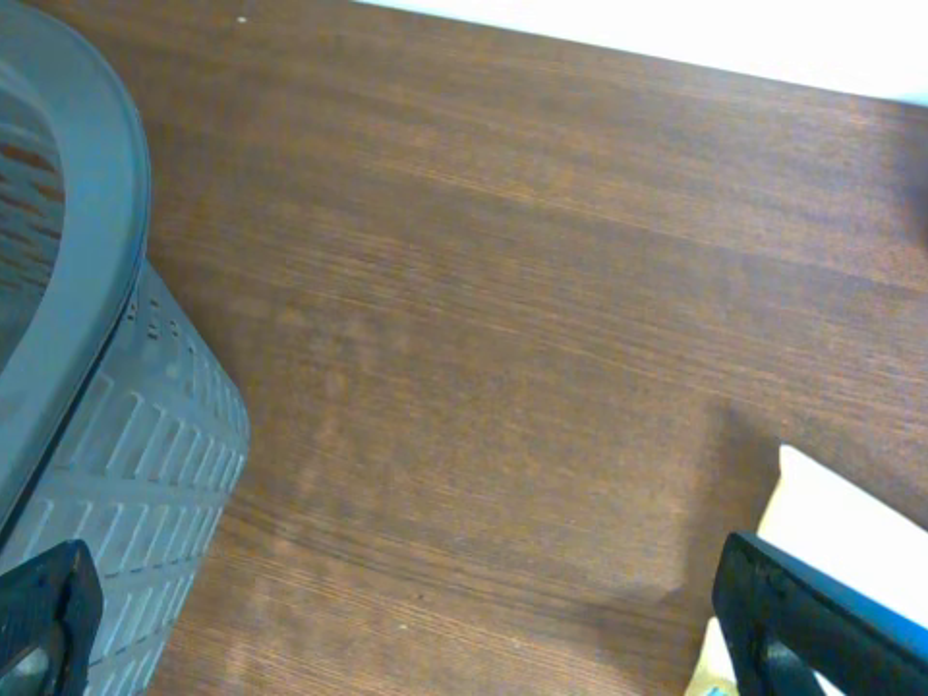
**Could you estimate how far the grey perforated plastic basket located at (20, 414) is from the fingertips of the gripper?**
9.2 centimeters

